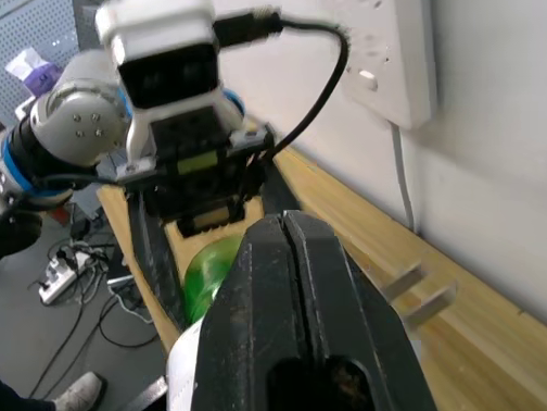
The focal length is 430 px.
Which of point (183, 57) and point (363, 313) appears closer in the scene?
point (363, 313)

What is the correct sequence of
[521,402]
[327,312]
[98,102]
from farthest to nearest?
[521,402] > [98,102] > [327,312]

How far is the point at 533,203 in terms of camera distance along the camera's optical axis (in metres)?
0.313

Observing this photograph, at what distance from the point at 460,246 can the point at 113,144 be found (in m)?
0.342

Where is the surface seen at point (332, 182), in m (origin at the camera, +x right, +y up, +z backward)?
(0.080, 0.031, -0.573)

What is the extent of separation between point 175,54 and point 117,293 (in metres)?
1.185

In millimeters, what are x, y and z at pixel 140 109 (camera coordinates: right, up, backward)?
(-59, 43, -184)

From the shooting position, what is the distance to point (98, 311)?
47.65 inches

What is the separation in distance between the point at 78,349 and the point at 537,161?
3.915 feet

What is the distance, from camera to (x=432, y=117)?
322 millimetres

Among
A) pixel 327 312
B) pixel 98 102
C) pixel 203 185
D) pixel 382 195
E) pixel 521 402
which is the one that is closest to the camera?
pixel 327 312

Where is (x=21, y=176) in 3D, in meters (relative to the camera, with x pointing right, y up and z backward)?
(-0.179, 0.020, -0.288)

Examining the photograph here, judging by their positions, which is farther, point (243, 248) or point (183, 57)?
point (183, 57)

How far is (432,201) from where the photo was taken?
425 millimetres

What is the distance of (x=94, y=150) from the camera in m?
0.285

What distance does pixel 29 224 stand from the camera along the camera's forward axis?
0.324 meters

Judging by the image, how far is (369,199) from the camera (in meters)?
0.551

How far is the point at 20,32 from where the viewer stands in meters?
1.117

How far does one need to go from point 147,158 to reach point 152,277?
5.5 cm

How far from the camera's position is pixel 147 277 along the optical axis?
18.9 centimetres

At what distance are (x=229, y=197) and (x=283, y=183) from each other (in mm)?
28

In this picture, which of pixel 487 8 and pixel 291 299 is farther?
pixel 487 8

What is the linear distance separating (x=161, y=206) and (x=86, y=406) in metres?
1.026
